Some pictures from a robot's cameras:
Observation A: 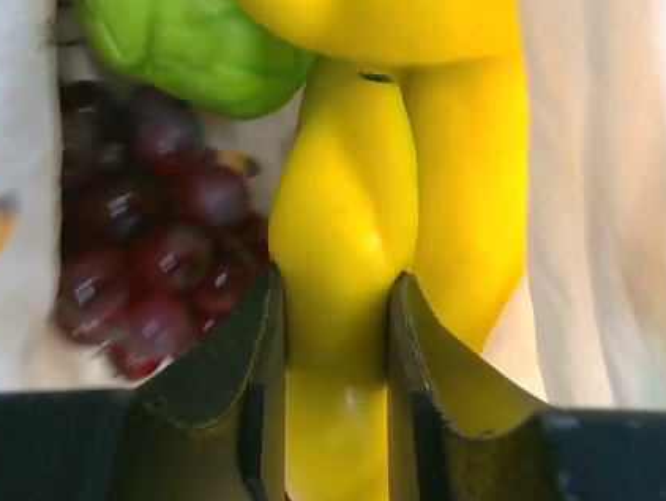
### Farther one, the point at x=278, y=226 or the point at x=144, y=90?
The point at x=144, y=90, it's more distant.

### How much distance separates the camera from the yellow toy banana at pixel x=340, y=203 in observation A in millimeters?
That's 118 mm.

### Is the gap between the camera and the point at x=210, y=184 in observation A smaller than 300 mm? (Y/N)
Y.

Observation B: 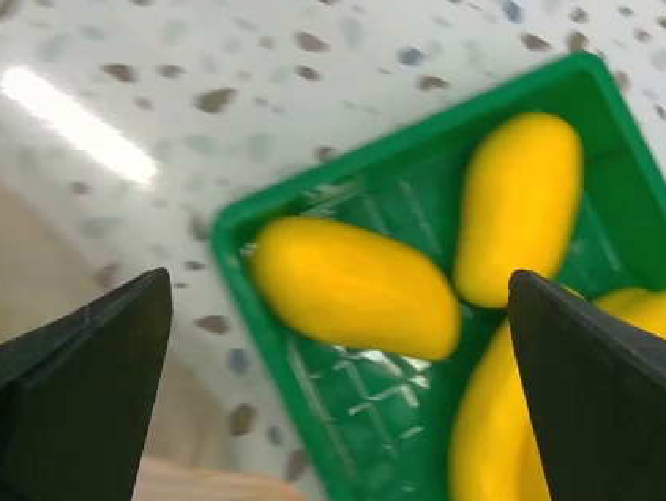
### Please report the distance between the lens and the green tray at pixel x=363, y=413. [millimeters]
About 369 mm.

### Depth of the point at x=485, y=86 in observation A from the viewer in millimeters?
It's 129 mm away.

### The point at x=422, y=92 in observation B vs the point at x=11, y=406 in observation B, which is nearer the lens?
The point at x=11, y=406 in observation B is nearer the lens.

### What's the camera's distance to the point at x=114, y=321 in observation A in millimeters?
I'd say 173 mm.

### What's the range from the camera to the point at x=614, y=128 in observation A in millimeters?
Roughly 99 mm.

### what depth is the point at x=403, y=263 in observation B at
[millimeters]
Depth: 326 mm.

